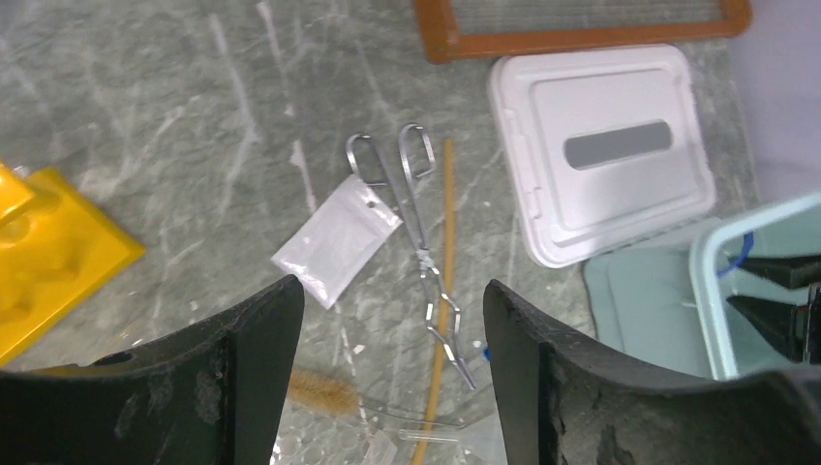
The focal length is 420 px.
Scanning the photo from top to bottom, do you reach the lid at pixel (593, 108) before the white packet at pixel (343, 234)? Yes.
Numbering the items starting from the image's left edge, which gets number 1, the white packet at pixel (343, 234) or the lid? The white packet.
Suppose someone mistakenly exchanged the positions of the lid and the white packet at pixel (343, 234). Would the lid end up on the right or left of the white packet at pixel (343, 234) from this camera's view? Left.
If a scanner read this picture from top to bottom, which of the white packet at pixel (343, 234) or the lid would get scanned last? The white packet.
